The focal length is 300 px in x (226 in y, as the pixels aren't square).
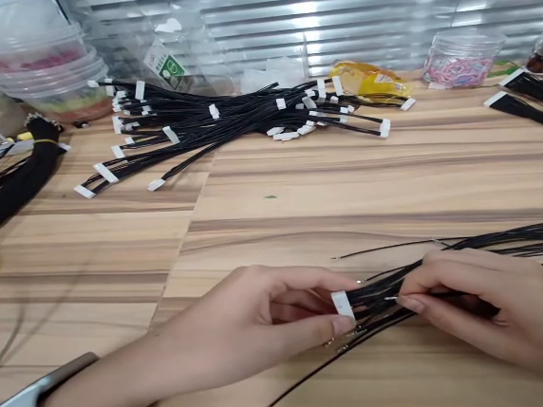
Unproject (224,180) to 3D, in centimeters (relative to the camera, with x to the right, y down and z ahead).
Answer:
(-4.7, -3.1, 31.8)

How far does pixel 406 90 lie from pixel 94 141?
16.50 inches

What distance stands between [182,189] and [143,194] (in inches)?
1.62

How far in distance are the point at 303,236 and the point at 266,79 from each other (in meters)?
0.34

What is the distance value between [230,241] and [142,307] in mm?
87

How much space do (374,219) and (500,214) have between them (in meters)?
0.10

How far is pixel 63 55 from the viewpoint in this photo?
0.40 metres

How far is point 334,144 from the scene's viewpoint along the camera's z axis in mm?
329

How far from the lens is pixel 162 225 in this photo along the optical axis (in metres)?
0.29

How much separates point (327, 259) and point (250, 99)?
29.6 cm

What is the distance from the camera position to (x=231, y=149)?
0.36m

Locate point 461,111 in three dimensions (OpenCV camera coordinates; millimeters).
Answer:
(229, -146, 336)

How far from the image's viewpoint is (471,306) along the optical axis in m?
0.15

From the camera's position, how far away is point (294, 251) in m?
0.23

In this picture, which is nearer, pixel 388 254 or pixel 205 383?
pixel 205 383

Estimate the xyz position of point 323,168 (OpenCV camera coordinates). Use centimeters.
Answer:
(5.5, -4.7, 30.3)

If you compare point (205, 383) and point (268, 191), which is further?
point (268, 191)

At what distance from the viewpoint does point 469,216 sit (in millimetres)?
228

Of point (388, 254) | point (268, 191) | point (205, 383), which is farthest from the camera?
point (268, 191)

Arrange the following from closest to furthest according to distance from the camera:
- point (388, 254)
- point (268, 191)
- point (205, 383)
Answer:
point (205, 383) < point (388, 254) < point (268, 191)

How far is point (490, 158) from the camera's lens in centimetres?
27.0

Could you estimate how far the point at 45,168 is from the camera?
38.4 centimetres
